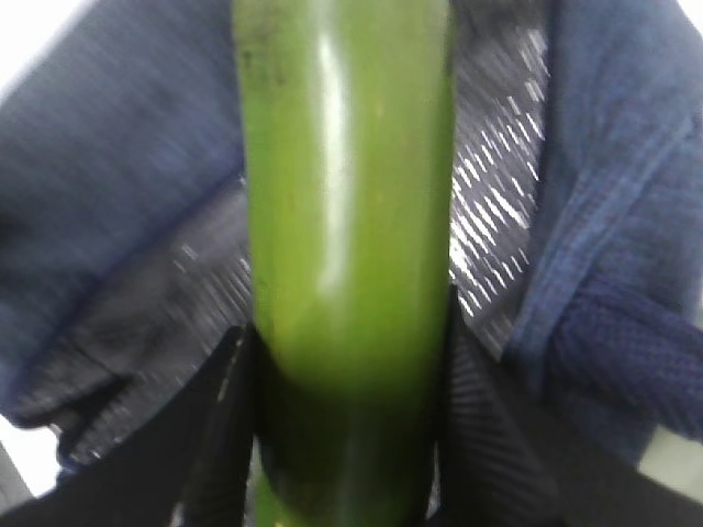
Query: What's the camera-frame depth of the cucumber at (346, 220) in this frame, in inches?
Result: It's about 3.7in away.
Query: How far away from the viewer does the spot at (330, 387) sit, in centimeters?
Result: Roughly 10.2cm from the viewpoint.
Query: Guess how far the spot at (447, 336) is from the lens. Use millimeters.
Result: 113mm.
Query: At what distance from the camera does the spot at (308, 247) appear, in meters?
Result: Approximately 0.096m.
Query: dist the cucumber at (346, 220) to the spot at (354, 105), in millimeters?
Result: About 19mm.
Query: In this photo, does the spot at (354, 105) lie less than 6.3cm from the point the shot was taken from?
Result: No
